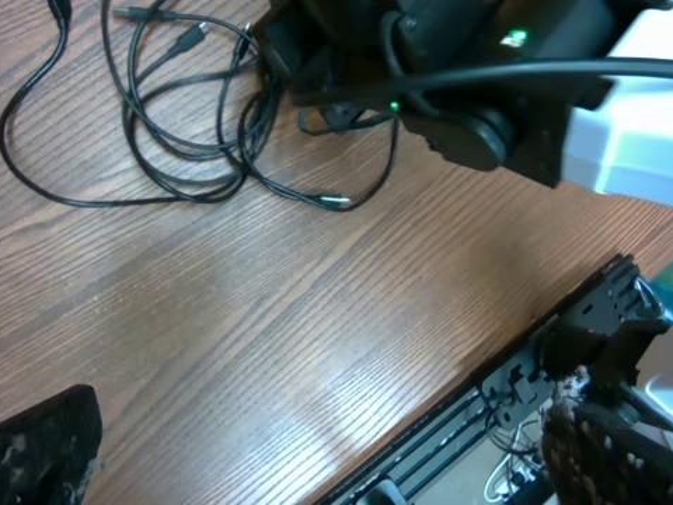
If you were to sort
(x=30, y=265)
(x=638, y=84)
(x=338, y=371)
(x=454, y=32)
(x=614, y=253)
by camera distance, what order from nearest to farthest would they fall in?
(x=638, y=84) → (x=454, y=32) → (x=30, y=265) → (x=338, y=371) → (x=614, y=253)

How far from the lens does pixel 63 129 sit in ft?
1.204

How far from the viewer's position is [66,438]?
8.2 centimetres

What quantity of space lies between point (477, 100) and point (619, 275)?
1.461 feet

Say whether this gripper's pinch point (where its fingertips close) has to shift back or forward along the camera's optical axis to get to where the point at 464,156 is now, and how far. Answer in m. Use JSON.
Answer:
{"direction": "forward", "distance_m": 0.116}

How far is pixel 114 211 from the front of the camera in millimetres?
383

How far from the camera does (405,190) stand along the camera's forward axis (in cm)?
46.6

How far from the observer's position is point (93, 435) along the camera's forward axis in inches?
3.66

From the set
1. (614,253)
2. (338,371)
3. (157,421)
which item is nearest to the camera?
(157,421)

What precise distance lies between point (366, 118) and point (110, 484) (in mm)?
406

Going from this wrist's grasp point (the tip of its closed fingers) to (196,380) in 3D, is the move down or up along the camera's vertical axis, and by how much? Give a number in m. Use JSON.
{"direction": "down", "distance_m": 0.083}

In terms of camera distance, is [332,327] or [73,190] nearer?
[73,190]

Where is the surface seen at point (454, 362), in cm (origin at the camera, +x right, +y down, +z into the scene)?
(12.8, 11.9, 49.6)

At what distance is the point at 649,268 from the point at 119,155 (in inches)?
24.41

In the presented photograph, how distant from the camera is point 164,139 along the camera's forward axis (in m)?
0.392

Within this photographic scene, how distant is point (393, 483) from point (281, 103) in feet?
1.265

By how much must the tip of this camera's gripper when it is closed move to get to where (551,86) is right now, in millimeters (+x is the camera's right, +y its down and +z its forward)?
(84, -96, 77)

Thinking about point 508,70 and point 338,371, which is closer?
point 508,70

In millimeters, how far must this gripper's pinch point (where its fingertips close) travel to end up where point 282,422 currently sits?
372

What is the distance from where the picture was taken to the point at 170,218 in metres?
0.397

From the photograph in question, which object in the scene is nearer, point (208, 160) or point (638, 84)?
point (638, 84)

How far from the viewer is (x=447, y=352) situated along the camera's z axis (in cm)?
49.2

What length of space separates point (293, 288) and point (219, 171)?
0.127 metres

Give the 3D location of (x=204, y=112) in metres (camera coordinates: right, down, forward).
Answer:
(-0.117, -0.123, 0.400)

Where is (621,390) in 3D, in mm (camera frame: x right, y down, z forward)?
(217, 105, 347)

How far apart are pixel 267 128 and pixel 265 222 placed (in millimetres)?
86

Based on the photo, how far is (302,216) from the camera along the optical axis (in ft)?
1.423
